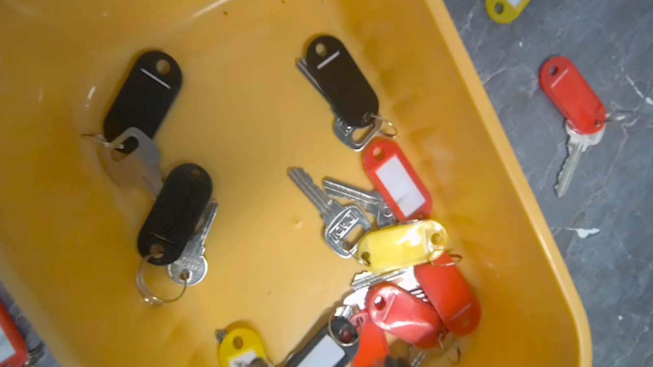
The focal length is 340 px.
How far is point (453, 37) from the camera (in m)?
0.129
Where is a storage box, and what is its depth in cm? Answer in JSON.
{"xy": [17, 46], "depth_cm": 12.0}
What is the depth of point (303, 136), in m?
0.176
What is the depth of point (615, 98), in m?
0.207
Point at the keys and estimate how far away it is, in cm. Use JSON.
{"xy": [401, 310], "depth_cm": 18.5}
